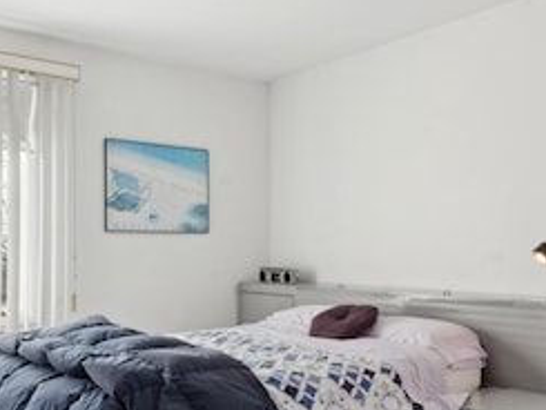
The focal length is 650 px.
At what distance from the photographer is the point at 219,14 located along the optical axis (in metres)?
4.14

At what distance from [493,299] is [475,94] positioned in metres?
1.30

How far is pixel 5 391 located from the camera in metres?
2.83

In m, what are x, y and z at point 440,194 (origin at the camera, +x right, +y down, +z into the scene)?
(1.10, -0.06, 4.19)

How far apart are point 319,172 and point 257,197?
71cm

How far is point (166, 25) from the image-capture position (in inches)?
171

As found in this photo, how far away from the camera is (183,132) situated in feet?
17.0

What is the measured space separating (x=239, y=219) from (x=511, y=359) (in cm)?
272

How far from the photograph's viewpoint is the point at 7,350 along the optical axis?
10.5 feet

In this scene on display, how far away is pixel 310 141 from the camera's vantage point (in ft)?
17.3

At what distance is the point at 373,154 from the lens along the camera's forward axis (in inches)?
184

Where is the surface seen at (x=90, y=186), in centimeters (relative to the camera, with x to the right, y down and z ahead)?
(-127, -12, 471)

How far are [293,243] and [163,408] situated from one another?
330 cm

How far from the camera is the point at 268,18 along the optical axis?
4.21m

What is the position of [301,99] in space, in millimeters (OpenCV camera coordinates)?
(253, -847, 5368)

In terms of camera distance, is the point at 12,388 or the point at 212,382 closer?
the point at 212,382

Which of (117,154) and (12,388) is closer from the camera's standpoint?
(12,388)

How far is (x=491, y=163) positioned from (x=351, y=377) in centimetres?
175

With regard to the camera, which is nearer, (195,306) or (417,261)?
(417,261)

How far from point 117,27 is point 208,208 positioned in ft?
5.05

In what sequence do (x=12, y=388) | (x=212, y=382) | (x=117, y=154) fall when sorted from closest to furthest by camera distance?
(x=212, y=382)
(x=12, y=388)
(x=117, y=154)

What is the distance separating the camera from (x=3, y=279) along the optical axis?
427 cm

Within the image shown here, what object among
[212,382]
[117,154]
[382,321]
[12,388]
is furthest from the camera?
[117,154]
